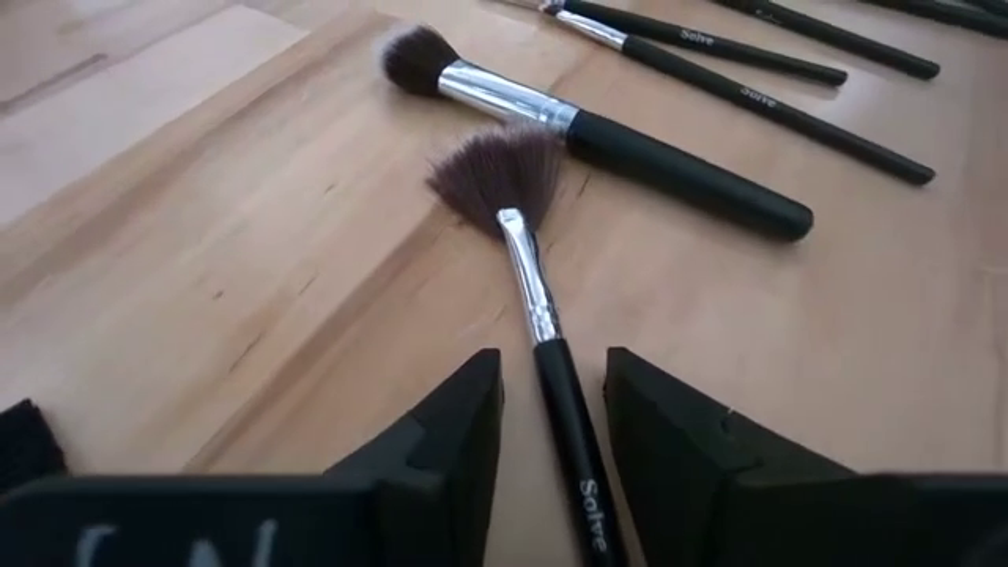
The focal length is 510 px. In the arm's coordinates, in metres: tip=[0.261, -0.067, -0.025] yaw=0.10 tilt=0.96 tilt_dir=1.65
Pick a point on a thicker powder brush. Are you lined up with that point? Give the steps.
Thicker powder brush: pixel (599, 134)
Spot straight below the gripper: (555, 377)
Offset right in the picture ≈ 0.014 m
Offset up in the picture ≈ 0.064 m
Picture right, in the arm's axes = (cos(yaw), sin(yaw)) = (cos(0.10), sin(0.10)) = (0.995, 0.100)
Picture up, in the arm's axes = (-sin(yaw), cos(yaw)) = (-0.100, 0.995)
Move = offset right × picture right + offset up × picture up = 0.014 × (0.995, 0.100) + 0.064 × (-0.100, 0.995) = (0.008, 0.065) m
Target = tip + move = (0.261, -0.067) + (0.008, 0.065) = (0.269, -0.002) m
Length of the move = √(0.008² + 0.065²) = 0.065 m
Lined up (within 0.02 m)? 0.065 ≥ 0.02, so no
